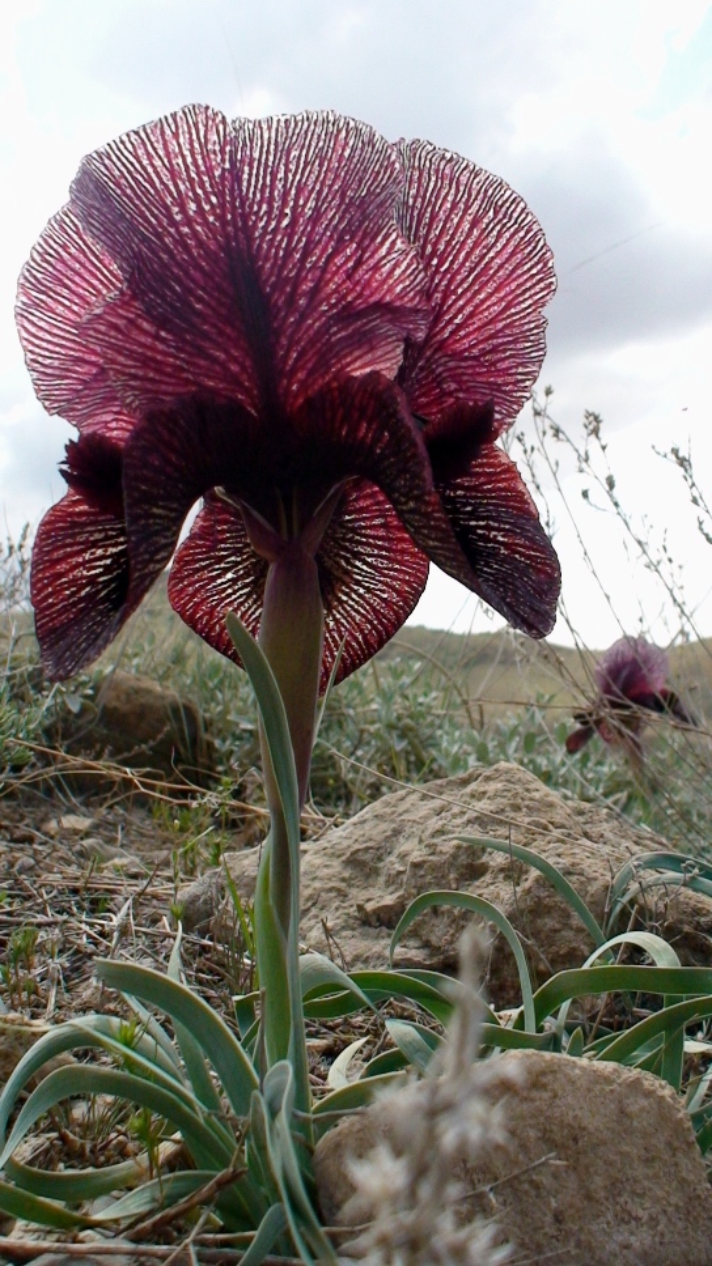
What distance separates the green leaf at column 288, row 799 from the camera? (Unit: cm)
approx. 32.5cm
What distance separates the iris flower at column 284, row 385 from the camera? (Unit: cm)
approx. 33.8cm
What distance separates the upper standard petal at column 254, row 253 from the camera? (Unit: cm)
approx. 33.1cm
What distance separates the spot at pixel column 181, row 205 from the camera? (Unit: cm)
approx. 33.1cm
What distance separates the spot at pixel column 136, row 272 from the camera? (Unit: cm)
approx. 33.4cm
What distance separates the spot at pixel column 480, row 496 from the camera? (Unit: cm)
approx. 36.6cm
